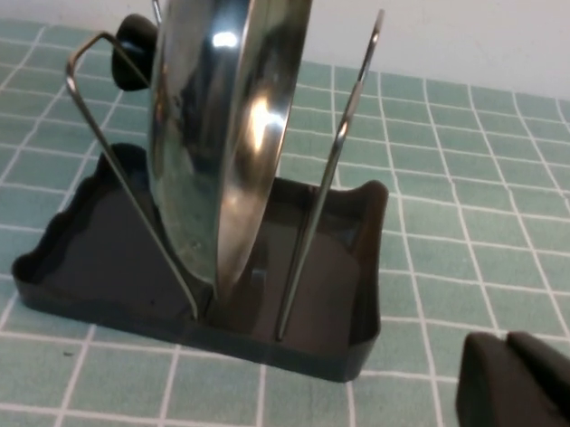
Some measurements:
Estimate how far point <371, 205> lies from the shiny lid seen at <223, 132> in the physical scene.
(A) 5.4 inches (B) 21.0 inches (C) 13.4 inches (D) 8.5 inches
(D)
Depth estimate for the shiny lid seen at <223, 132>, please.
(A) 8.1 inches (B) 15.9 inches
(A)
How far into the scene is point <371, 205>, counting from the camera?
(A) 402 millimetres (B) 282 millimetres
(A)
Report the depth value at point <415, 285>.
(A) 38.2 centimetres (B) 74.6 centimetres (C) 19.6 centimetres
(A)
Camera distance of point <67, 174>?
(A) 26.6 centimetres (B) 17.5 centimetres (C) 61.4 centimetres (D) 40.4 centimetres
(D)
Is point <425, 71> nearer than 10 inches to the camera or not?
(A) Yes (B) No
(B)
